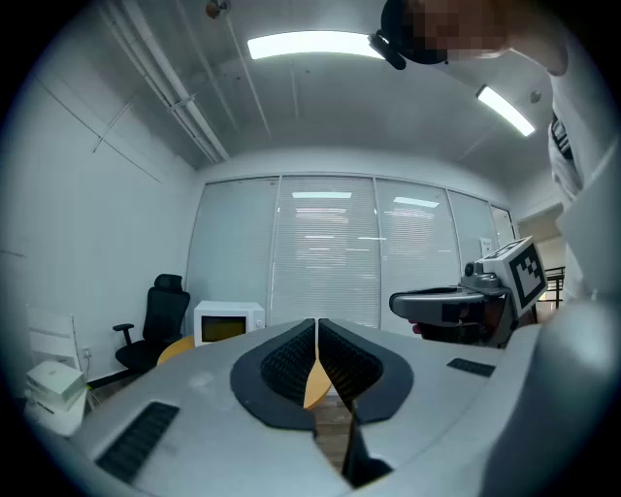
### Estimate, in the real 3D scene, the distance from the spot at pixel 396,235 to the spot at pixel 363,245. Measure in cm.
The estimated distance from the spot at pixel 363,245 to the spot at pixel 396,235 is 37.7 centimetres.

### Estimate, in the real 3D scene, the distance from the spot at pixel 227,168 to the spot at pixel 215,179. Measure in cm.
The estimated distance from the spot at pixel 215,179 to the spot at pixel 227,168 is 21.0 centimetres.

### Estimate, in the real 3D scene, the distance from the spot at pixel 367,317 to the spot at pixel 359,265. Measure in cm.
The estimated distance from the spot at pixel 359,265 to the spot at pixel 367,317 is 50.4 centimetres.

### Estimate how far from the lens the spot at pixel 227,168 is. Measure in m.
Relative to the camera, the spot at pixel 227,168 sits at a depth of 1.657 metres.

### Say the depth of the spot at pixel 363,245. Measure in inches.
The spot at pixel 363,245 sits 55.0 inches from the camera.

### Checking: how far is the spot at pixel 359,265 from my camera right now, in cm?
The camera sees the spot at pixel 359,265 at a depth of 135.9 centimetres.

